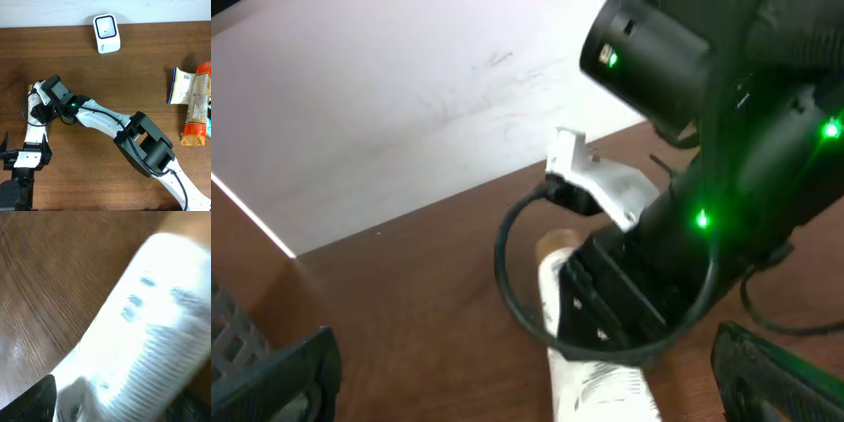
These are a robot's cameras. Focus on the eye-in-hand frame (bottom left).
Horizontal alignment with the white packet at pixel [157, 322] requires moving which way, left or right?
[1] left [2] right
2

